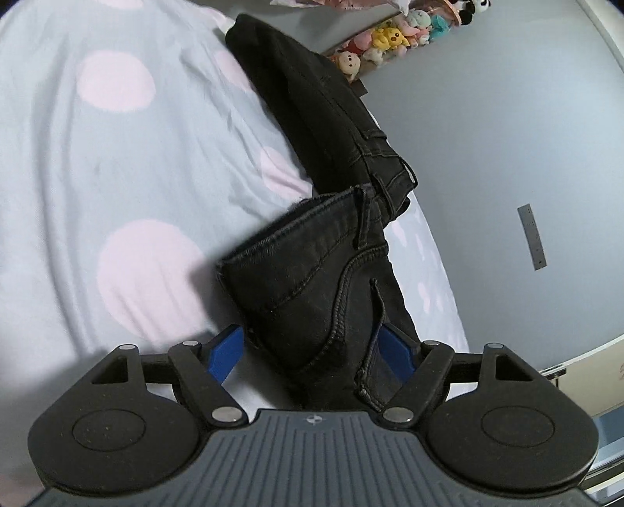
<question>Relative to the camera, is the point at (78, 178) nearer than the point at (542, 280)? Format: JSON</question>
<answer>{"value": true}</answer>
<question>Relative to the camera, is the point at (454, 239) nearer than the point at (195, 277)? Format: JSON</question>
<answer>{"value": false}</answer>
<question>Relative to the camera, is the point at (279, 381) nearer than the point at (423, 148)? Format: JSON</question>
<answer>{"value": true}</answer>
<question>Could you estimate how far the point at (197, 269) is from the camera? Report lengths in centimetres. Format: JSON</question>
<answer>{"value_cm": 17.6}</answer>
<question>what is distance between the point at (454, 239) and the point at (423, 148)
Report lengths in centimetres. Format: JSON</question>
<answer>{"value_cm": 60.2}</answer>
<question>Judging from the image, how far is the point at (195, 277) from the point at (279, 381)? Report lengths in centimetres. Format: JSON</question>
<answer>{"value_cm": 9.0}</answer>
